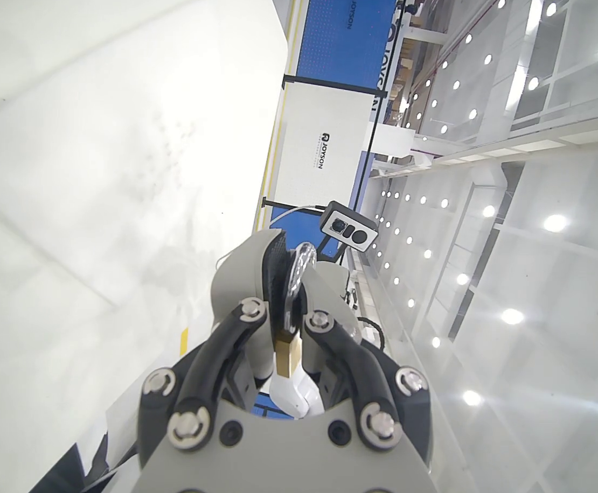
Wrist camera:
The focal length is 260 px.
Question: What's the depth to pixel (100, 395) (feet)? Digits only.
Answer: 0.9

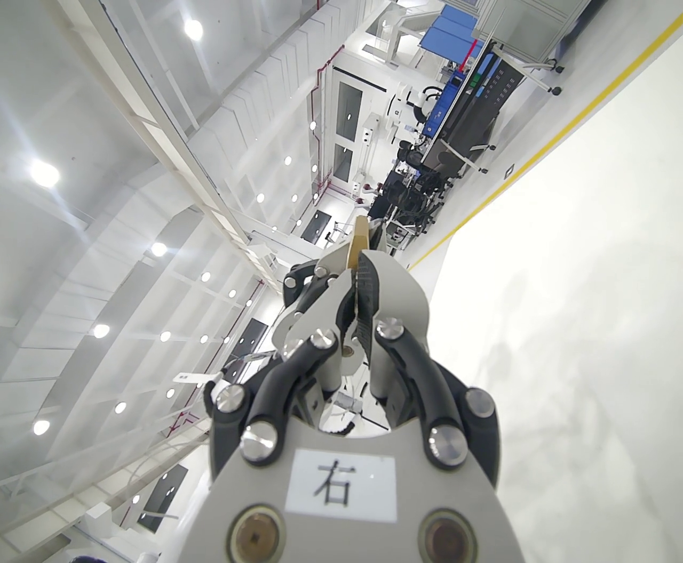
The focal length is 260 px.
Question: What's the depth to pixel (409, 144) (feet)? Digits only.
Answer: 13.4

